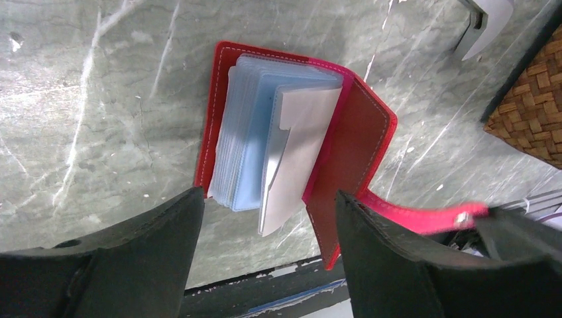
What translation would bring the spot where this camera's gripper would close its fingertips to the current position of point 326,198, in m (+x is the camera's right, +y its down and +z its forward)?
(0.035, 0.006, 0.029)

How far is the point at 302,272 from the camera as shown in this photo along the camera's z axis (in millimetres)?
327

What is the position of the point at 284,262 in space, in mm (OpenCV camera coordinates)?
(5, 106, 300)

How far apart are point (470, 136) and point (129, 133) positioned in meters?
0.327

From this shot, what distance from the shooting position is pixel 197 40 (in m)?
0.146

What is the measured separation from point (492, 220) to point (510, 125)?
0.185 metres

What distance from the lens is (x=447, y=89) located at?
24.7cm

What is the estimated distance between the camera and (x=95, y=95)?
0.463 feet

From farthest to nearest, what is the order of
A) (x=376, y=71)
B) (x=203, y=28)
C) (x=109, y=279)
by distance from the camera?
1. (x=376, y=71)
2. (x=203, y=28)
3. (x=109, y=279)

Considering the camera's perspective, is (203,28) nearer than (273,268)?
Yes

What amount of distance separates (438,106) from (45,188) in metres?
0.298

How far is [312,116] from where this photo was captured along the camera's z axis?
0.160 metres

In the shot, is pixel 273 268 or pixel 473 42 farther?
pixel 273 268

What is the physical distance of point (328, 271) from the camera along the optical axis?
1.147ft

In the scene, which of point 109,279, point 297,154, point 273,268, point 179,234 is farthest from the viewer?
point 273,268

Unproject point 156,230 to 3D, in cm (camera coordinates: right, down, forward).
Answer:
(-4.0, 2.3, 9.2)

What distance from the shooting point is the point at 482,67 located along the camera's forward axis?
25.0 cm

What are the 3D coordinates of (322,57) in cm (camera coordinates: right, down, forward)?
(2.7, -6.5, 18.0)

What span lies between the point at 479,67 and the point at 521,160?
23.9 centimetres

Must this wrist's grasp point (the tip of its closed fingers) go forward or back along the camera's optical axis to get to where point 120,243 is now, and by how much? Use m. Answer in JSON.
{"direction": "back", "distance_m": 0.074}

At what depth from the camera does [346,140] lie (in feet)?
0.534

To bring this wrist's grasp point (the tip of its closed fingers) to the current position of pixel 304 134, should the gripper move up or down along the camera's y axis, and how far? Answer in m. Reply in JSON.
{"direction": "up", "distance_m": 0.032}

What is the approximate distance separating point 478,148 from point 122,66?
0.363 m

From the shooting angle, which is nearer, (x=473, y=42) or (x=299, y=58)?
(x=299, y=58)

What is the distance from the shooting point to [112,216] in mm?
185

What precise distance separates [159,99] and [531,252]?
0.198 meters

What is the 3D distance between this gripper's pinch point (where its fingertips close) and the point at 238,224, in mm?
100
